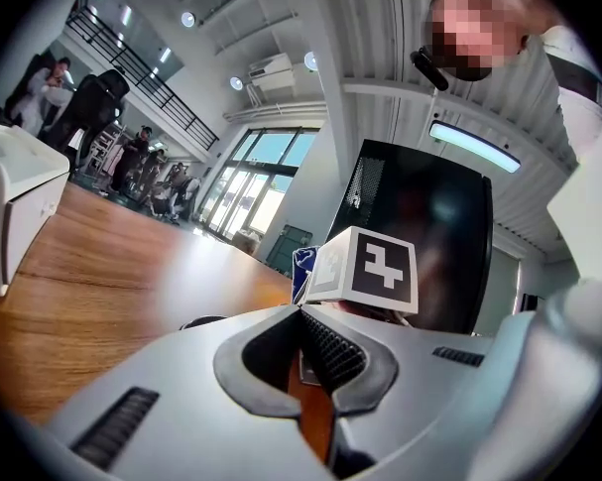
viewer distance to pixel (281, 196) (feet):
13
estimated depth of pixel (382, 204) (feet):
1
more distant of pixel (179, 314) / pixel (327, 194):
pixel (327, 194)
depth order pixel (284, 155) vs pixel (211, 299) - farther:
pixel (284, 155)
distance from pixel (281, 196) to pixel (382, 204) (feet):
13
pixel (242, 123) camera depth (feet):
17
